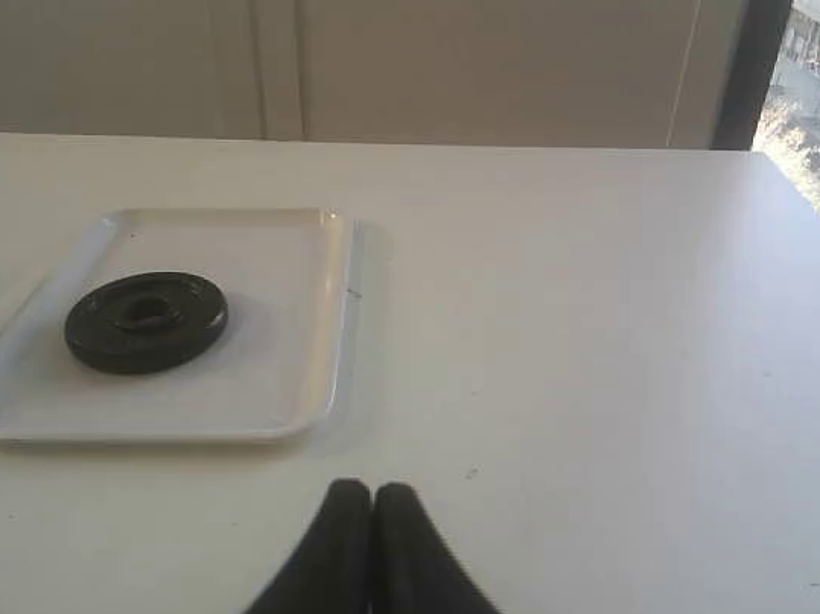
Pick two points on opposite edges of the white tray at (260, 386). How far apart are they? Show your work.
True span ≈ 19.6 cm
Opposite edges: (8, 325), (343, 325)
Span in the image = 343 − 8 = 335 px
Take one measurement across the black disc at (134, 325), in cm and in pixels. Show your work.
True span ≈ 8.8 cm
Opposite edges: (68, 342), (226, 303)
Span in the image = √((226 − 68)² + (342 − 303)²) = 163 px
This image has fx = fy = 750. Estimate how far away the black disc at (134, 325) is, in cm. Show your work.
Distance from the camera = focal length × true span / span in the image = 750 × 8.8 / 163 = 40.5 cm
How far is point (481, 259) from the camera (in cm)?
50.2
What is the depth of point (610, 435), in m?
0.356
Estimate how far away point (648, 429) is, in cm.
35.9
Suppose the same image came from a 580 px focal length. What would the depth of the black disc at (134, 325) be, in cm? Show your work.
Distance from the camera = focal length × true span / span in the image = 580 × 8.8 / 163 = 31.3 cm
